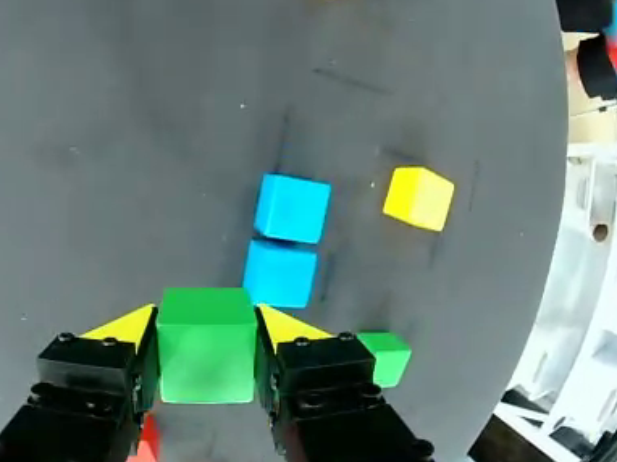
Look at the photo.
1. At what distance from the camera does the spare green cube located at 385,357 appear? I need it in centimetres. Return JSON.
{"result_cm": 21.0}
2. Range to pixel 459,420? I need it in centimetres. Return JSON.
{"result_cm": 31.6}
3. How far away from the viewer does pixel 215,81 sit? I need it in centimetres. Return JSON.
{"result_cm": 17.2}
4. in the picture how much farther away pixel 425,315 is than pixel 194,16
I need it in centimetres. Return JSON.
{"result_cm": 9.5}
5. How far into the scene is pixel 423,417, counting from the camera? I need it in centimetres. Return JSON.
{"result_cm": 28.9}
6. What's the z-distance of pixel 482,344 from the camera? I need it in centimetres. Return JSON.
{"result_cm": 29.5}
